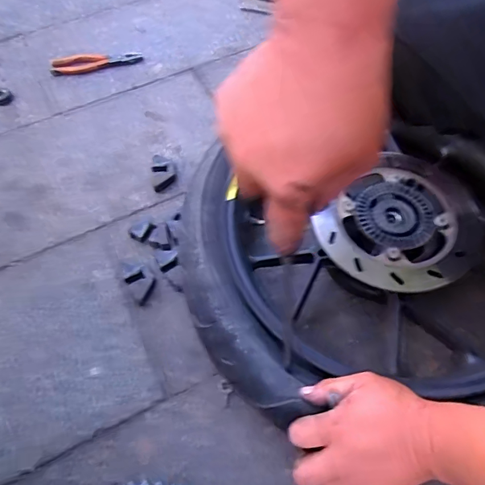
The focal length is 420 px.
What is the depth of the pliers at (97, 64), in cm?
93.6
